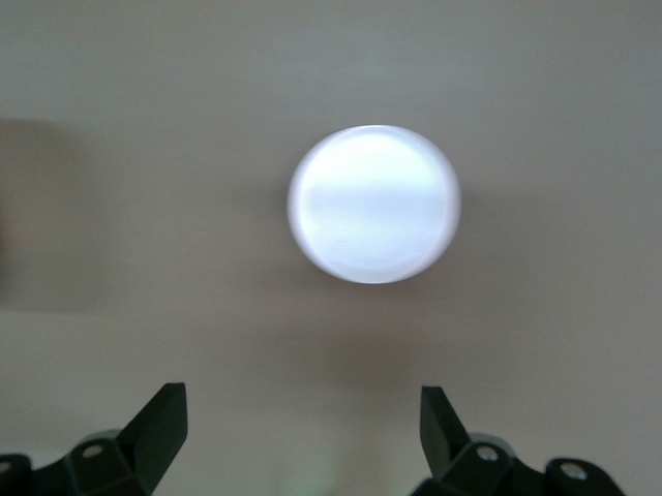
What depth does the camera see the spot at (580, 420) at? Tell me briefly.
Estimated at 20.7 inches.

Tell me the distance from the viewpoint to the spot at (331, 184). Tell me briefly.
18.1 inches or so.

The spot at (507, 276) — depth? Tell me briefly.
Looks like 19.0 inches.

